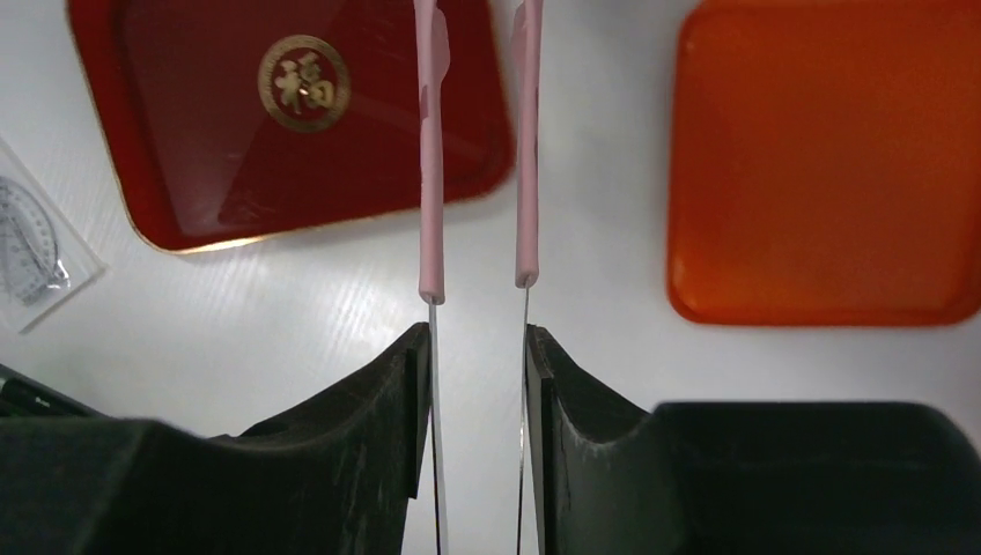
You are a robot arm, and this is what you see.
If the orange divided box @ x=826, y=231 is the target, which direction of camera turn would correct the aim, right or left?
right
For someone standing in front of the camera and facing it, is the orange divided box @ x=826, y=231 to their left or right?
left
